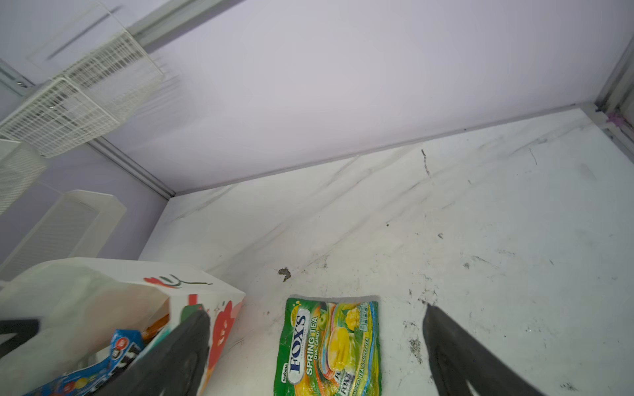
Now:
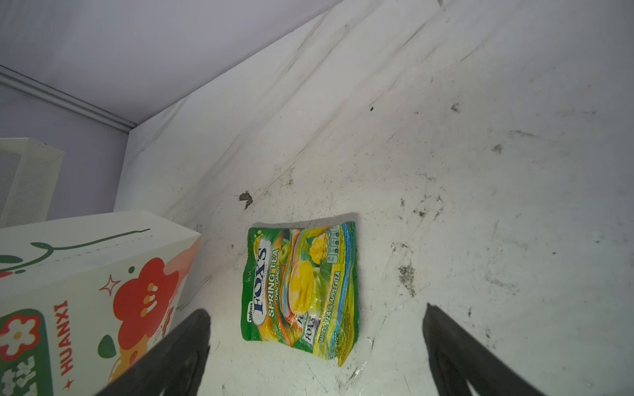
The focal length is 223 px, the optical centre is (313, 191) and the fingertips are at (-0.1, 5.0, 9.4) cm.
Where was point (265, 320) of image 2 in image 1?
[303, 378]
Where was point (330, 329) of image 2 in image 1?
[361, 384]
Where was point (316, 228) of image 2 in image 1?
[348, 303]
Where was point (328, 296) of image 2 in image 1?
[360, 356]
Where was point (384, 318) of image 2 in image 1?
[399, 381]
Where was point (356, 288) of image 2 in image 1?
[379, 354]
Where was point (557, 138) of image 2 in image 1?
[498, 265]
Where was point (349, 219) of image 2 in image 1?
[373, 300]
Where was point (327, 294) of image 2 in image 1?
[360, 355]
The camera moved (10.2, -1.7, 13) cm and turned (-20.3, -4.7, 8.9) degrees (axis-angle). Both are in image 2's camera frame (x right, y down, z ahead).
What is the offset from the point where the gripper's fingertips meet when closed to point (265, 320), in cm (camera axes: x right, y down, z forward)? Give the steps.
In image 1: (303, 378)
Lens distortion: small
Corrected for the turn = (303, 378) rotated by (20.3, 4.7, -8.9) degrees = (340, 270)
Shift in x = 340 - 265 = 75 px
Pixels from centre = 340 - 313 = 27 px
Depth = (focal length * move right - pixels from centre * move ahead) / shift = (223 * 10.2 - 27 * 13) / 75 = (2274.6 - 351) / 75 = 1923.6 / 75 = 25.6 cm
Right of the camera ~ -5.4 cm
Down from the camera ~ 13.9 cm
From the fingertips = (right, down, depth) - fingertips = (-5.4, 13.9, 25.6) - (-0.1, 5.0, 9.4) = (-5.3, 8.9, 16.2) cm
Would the fingertips close on that exact spot? no
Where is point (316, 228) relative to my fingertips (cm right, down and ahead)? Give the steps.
In image 1: (348, 303)
Lens distortion: small
Corrected for the turn = (348, 303) rotated by (20.3, 4.7, -8.9) degrees = (373, 210)
Shift in x = 373 - 316 = 57 px
Pixels from centre = 373 - 313 = 60 px
Depth = (focal length * move right - pixels from centre * move ahead) / shift = (223 * 10.2 - 60 * 13) / 57 = (2274.6 - 780) / 57 = 1494.6 / 57 = 26.2 cm
Right of the camera ~ 0.3 cm
Down from the camera ~ 4.1 cm
From the fingertips = (right, down, depth) - fingertips = (0.3, 4.1, 26.2) - (-0.1, 5.0, 9.4) = (0.4, -0.9, 16.8) cm
Would the fingertips close on that exact spot? no
